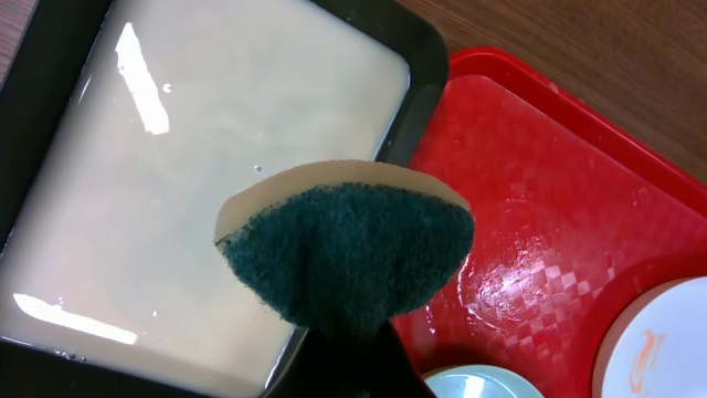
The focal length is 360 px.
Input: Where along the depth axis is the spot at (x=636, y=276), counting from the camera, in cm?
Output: 30.0 cm from the camera.
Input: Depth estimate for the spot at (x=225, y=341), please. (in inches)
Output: It's about 9.1 in away.
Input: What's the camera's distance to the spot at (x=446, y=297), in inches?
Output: The spot at (x=446, y=297) sits about 10.3 in away.
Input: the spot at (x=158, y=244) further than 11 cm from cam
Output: Yes
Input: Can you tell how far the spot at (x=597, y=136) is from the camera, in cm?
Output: Roughly 26.5 cm from the viewpoint.
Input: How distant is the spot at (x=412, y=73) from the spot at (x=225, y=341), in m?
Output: Just about 0.209 m.
